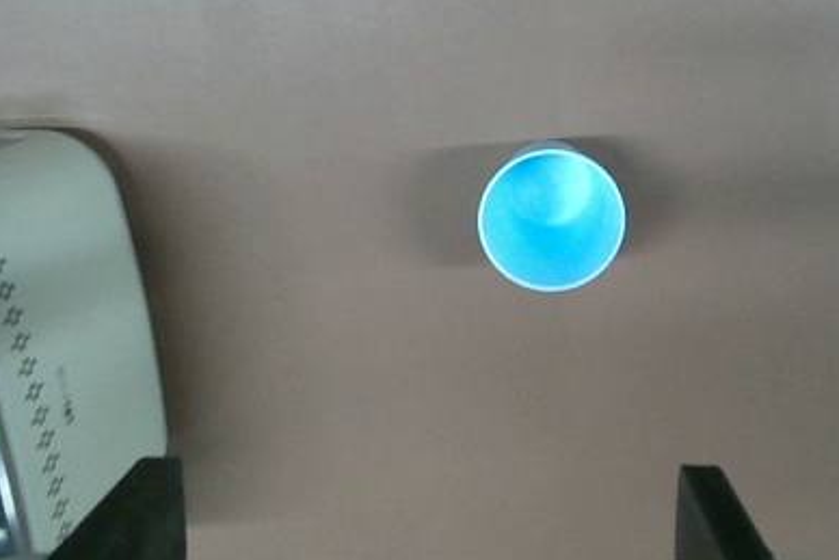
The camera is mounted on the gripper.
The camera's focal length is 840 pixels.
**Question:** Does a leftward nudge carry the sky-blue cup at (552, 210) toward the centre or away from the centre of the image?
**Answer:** toward the centre

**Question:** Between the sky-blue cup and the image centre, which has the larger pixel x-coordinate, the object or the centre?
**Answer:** the object

